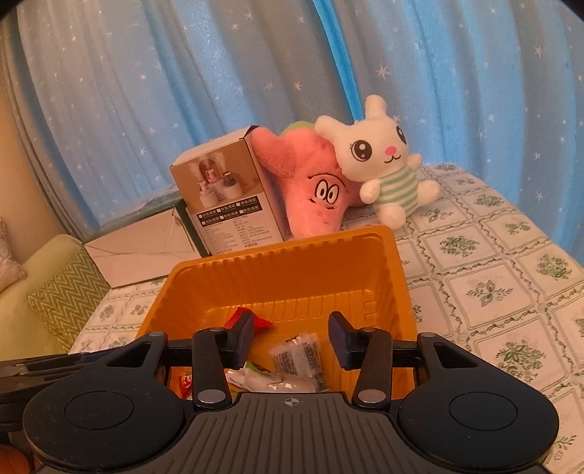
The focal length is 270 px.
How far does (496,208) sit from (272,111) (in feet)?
1.725

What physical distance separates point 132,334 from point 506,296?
510mm

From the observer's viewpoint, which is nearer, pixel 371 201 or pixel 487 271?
pixel 487 271

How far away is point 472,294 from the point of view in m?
0.241

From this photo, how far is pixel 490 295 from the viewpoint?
230mm

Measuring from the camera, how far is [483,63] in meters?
0.375

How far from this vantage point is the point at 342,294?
304 mm

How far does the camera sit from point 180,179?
396mm

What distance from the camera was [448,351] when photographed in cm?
7.3

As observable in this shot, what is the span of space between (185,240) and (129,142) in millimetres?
593

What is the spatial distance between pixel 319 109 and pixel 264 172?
0.217 meters

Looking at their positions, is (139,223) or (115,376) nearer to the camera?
(115,376)

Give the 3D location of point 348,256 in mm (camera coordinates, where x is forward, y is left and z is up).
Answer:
(282, -59, -4)

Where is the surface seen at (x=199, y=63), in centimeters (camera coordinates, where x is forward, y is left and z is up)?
(53.7, 23.2, 47.6)

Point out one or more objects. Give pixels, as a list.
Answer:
- clear printed packet (298, 356)

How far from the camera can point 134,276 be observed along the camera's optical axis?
485 millimetres

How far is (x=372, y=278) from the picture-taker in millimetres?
282

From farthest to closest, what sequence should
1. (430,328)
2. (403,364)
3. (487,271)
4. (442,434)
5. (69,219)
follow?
(69,219) → (487,271) → (430,328) → (403,364) → (442,434)
